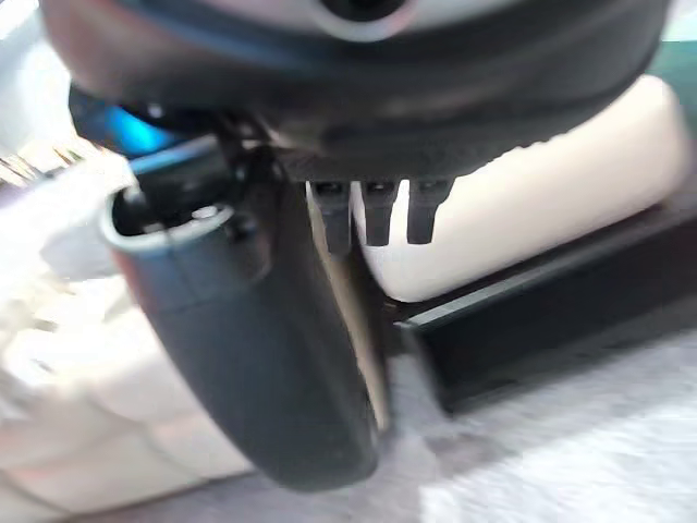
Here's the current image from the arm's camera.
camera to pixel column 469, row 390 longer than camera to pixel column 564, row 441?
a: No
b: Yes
b
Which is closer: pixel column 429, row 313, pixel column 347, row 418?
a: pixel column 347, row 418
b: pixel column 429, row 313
a
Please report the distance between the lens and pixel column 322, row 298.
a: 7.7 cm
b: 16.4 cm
a
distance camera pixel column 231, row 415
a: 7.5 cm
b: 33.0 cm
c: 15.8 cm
a
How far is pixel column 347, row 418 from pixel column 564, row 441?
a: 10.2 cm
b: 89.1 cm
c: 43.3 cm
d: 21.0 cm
c
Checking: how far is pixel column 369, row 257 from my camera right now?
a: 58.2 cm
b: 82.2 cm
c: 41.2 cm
c
